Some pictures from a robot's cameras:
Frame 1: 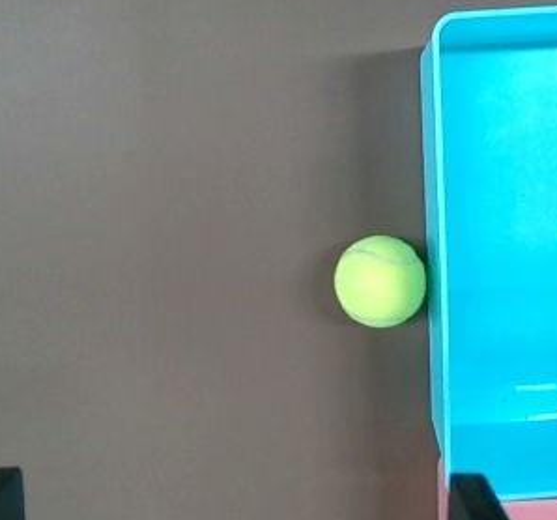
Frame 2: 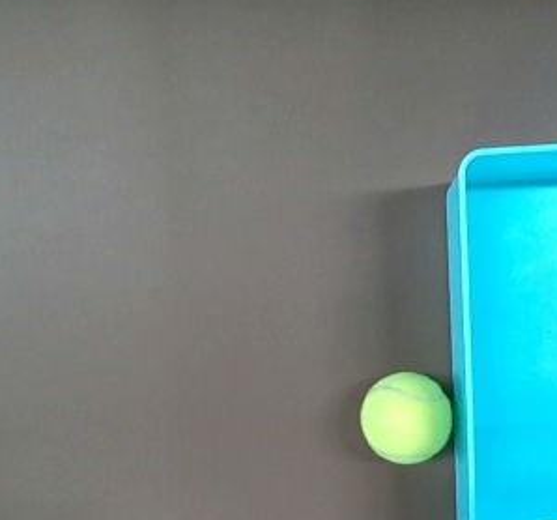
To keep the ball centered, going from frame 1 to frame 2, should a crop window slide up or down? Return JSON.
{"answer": "down"}
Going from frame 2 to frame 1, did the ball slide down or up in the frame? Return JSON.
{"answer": "up"}
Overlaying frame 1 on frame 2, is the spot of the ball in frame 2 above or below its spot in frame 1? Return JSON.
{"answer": "below"}
